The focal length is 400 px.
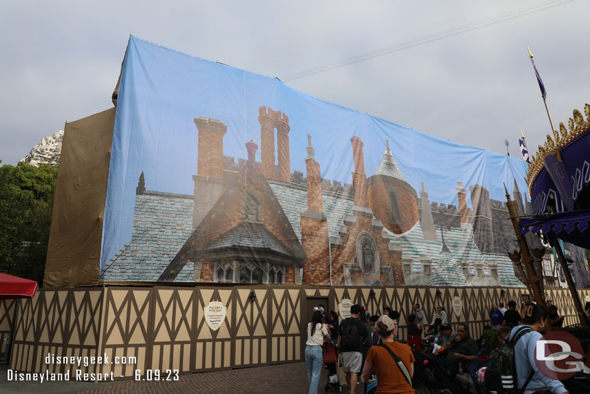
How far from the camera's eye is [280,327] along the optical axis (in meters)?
13.5

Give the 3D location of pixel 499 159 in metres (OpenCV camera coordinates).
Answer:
(12.83, -2.35, 24.91)

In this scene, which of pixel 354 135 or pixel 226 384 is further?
pixel 354 135

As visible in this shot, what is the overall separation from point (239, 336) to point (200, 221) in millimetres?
3887

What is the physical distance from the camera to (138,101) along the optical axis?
42.2ft

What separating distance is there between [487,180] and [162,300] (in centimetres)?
2017

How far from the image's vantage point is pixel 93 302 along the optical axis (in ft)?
35.7

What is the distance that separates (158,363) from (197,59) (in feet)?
34.2

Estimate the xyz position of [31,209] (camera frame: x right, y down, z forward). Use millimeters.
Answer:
(-16345, 750, 24656)

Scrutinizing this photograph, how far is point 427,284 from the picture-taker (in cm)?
1909

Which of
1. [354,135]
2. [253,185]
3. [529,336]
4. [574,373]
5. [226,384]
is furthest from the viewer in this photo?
[354,135]

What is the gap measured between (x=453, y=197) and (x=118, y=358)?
59.5 ft

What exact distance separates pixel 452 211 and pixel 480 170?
13.0 ft

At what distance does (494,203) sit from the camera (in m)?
23.7

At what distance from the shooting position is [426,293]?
18.6 meters

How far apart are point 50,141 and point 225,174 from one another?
4305cm

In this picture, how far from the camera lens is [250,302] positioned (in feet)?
43.1

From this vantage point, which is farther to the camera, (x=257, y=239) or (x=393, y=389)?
(x=257, y=239)

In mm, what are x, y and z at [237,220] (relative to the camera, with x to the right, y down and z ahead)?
(-2026, 806, 13914)

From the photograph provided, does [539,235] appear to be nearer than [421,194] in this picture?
Yes

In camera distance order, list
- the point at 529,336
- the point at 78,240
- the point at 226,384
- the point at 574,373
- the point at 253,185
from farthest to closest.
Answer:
the point at 253,185, the point at 78,240, the point at 226,384, the point at 574,373, the point at 529,336

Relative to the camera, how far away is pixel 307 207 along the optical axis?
16.1 meters

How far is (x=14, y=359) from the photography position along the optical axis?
12.2 metres
